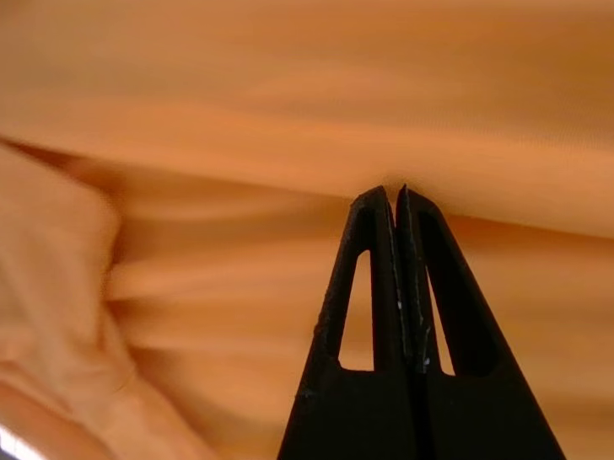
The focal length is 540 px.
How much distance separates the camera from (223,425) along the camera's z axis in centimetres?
18.4

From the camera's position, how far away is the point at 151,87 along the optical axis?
149mm

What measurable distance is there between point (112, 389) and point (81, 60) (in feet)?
0.350

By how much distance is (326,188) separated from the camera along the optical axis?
136 millimetres

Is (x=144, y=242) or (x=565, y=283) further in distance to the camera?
(x=144, y=242)

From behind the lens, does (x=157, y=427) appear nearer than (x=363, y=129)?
No

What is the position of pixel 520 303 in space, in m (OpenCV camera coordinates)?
(0.050, 0.017, 0.124)

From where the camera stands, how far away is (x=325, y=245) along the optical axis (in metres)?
0.141

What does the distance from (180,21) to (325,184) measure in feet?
0.184

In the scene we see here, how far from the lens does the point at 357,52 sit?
12.4 centimetres

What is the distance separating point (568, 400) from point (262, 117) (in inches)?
3.97

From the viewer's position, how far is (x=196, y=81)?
0.143 m

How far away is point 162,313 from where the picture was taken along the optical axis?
176mm

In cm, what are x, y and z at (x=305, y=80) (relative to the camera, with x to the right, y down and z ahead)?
(0.0, -3.6, 13.0)

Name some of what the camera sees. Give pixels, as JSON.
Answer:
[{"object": "garment", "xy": [561, 71]}]

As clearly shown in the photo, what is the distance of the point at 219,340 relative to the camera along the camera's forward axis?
172 millimetres

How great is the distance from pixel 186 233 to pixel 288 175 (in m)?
0.043
